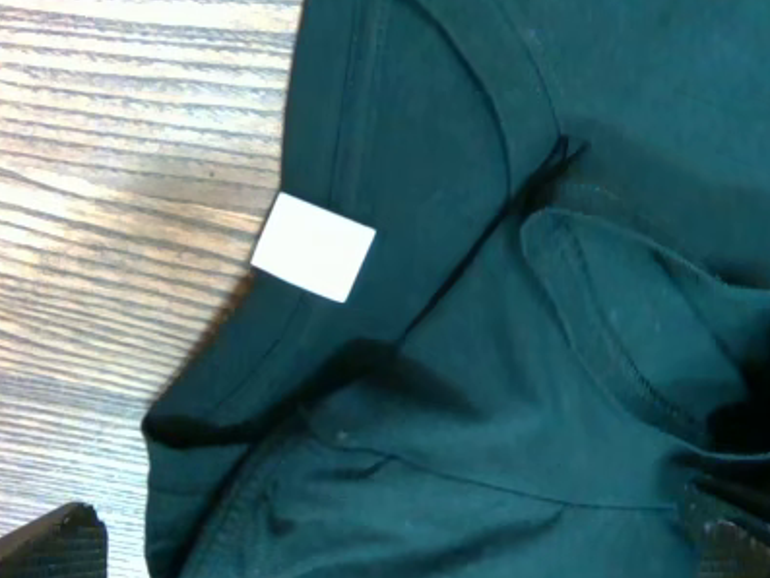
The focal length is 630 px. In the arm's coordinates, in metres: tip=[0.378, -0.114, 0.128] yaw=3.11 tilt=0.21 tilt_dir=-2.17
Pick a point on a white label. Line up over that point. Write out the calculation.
White label: at (313, 247)
Spot straight below the gripper: (362, 306)
Offset right in the picture ≈ -0.017 m
Offset up in the picture ≈ 0.021 m
Picture right, in the arm's axes = (cos(yaw), sin(yaw)) = (cos(3.11), sin(3.11)) = (-1.000, 0.032)
Picture up, in the arm's axes = (-sin(yaw), cos(yaw)) = (-0.032, -1.000)
Move = offset right × picture right + offset up × picture up = -0.017 × (-1.000, 0.032) + 0.021 × (-0.032, -1.000) = (0.016, -0.022) m
New position = tip + move = (0.378, -0.114) + (0.016, -0.022) = (0.394, -0.136) m
Length of the move = √(0.016² + (-0.022)²) = 0.027 m
Lined up already (within 0.02 m)? 0.027 ≥ 0.02, so no
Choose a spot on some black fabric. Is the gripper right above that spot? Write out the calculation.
Black fabric: at (730, 307)
Spot straight below the gripper: (362, 306)
Offset right in the picture ≈ 0.138 m
Offset up in the picture ≈ -0.002 m
Picture right, in the arm's axes = (cos(yaw), sin(yaw)) = (cos(3.11), sin(3.11)) = (-1.000, 0.032)
Picture up, in the arm's axes = (-sin(yaw), cos(yaw)) = (-0.032, -1.000)
Move = offset right × picture right + offset up × picture up = 0.138 × (-1.000, 0.032) + (-0.002) × (-0.032, -1.000) = (-0.138, 0.006) m
New position = tip + move = (0.378, -0.114) + (-0.138, 0.006) = (0.240, -0.108) m
Length of the move = √((-0.138)² + 0.006²) = 0.138 m
Lined up (within 0.02 m)? 0.138 ≥ 0.02, so no
